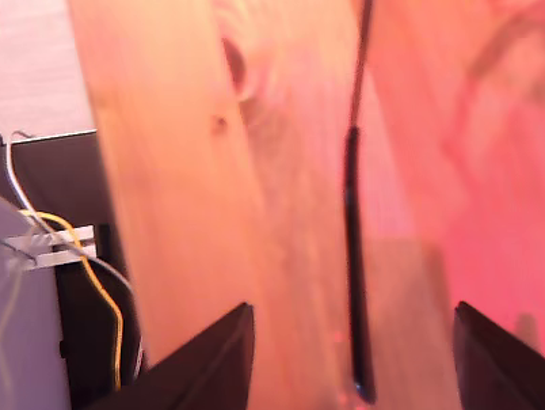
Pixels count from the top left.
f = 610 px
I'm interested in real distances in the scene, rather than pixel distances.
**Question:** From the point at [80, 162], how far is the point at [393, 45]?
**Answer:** 27 inches

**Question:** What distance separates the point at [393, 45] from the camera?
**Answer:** 8 inches

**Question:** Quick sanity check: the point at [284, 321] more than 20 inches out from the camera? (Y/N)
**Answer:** N

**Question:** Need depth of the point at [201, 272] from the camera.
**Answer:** 7 inches

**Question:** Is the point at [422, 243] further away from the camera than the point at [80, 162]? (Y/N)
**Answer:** N

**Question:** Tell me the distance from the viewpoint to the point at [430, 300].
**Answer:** 7 inches

